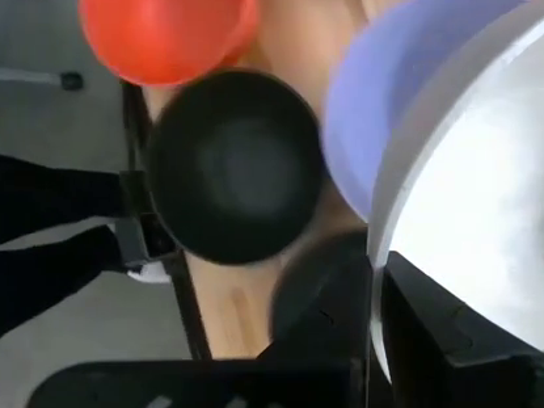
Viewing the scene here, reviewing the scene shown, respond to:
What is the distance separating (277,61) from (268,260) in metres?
0.186

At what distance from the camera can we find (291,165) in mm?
365

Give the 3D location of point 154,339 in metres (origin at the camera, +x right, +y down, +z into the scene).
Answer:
(-0.378, 0.442, 1.469)

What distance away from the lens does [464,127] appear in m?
0.115

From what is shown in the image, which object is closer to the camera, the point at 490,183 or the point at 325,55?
the point at 490,183

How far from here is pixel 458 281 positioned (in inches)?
5.03

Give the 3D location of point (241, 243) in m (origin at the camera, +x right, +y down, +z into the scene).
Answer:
(-0.024, 0.033, 0.364)

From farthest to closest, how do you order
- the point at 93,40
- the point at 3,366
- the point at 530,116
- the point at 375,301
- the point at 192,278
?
1. the point at 3,366
2. the point at 192,278
3. the point at 93,40
4. the point at 530,116
5. the point at 375,301

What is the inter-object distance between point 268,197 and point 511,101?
0.275m

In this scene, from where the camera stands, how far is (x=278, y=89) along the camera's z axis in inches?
12.61

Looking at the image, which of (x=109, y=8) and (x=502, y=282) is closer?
(x=502, y=282)

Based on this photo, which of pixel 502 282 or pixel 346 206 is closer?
pixel 502 282

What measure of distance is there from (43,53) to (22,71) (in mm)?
107

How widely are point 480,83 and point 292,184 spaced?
295mm

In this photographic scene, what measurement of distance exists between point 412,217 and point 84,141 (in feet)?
5.368

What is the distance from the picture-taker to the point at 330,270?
30.6cm

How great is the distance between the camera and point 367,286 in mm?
81

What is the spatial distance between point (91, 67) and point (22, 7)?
1.212ft

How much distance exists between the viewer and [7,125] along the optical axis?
1707mm

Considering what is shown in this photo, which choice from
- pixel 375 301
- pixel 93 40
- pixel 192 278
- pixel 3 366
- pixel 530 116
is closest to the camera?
pixel 375 301

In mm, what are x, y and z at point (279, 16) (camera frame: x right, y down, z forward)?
(8, -171, 388)

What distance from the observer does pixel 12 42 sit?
5.515 ft

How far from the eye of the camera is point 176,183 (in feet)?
1.219
